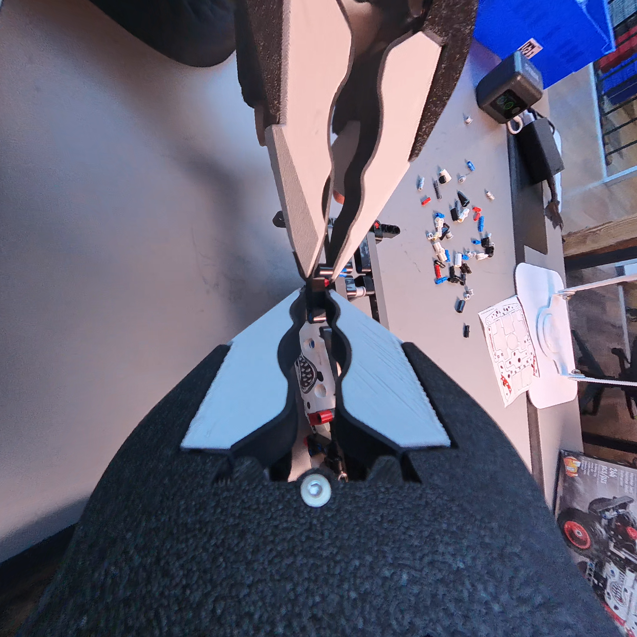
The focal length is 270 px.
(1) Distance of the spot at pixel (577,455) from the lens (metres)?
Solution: ~0.402 metres
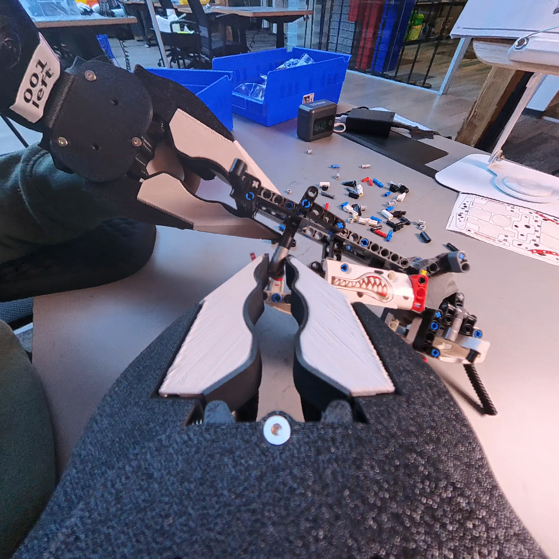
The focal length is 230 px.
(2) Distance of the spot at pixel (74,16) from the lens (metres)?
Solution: ~1.840 metres
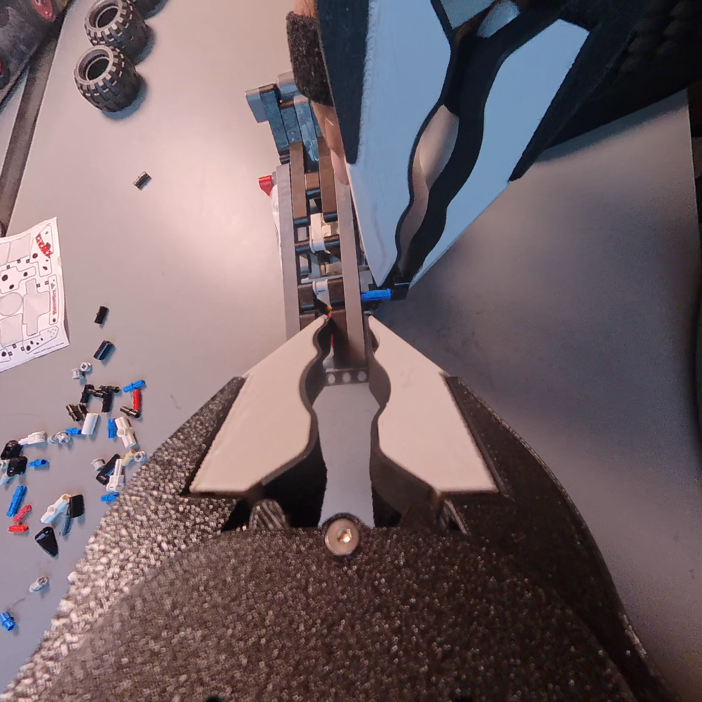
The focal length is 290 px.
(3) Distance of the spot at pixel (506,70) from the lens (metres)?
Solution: ~0.088 metres
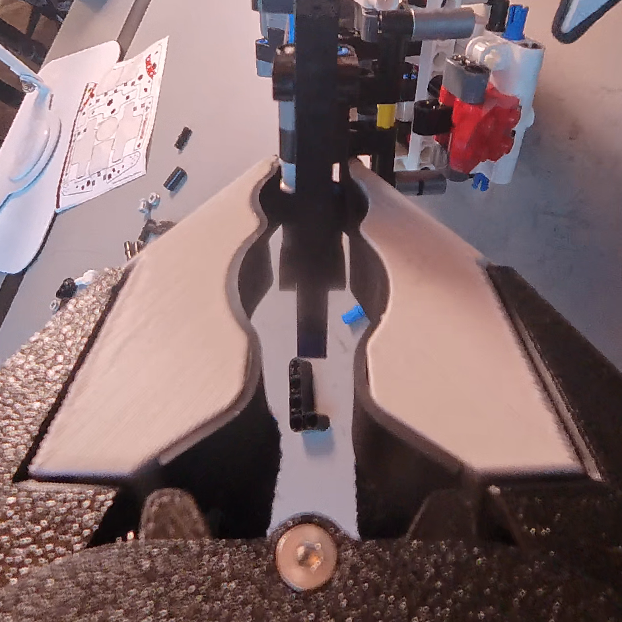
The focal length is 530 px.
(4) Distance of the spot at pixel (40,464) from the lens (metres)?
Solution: ~0.069 metres
